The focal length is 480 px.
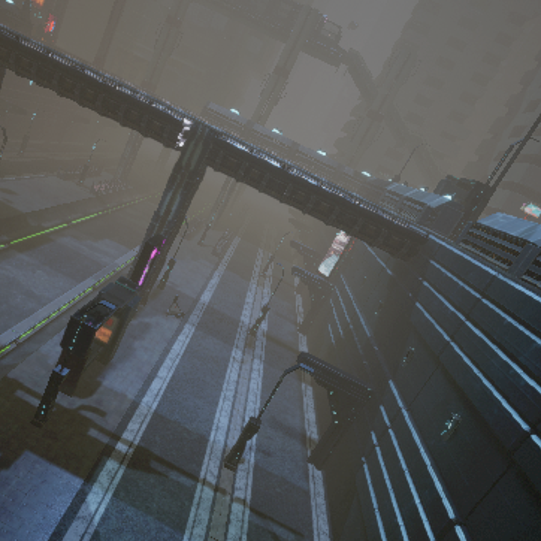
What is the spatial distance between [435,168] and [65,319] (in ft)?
196

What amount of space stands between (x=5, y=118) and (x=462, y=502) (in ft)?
187

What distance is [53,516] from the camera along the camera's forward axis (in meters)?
13.6

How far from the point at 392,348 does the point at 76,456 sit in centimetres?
1496

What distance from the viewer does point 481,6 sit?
7890 cm

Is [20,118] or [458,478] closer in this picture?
[458,478]

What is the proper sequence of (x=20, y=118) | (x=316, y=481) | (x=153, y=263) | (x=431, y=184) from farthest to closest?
(x=431, y=184)
(x=20, y=118)
(x=153, y=263)
(x=316, y=481)

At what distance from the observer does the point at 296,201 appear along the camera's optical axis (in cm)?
2598

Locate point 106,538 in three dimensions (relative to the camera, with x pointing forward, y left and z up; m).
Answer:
(13.97, 5.10, -8.32)

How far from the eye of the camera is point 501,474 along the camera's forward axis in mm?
13456

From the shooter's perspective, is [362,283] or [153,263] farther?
[362,283]

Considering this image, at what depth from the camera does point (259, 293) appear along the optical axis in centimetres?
4588

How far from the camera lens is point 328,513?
21058mm

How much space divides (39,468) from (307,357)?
1219 cm

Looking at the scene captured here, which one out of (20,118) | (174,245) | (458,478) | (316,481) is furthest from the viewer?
(20,118)

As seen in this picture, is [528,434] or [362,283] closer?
[528,434]

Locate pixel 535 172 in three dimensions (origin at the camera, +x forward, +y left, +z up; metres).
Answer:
(53.89, -25.93, 9.78)

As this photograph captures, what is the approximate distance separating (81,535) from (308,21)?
66.7 m

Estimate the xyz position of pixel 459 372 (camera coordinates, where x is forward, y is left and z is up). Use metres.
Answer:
(17.20, -6.08, -3.43)

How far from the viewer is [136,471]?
17149 millimetres

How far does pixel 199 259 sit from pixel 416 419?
31.4 meters

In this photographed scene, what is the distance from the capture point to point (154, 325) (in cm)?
2886

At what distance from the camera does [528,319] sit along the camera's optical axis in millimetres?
15391
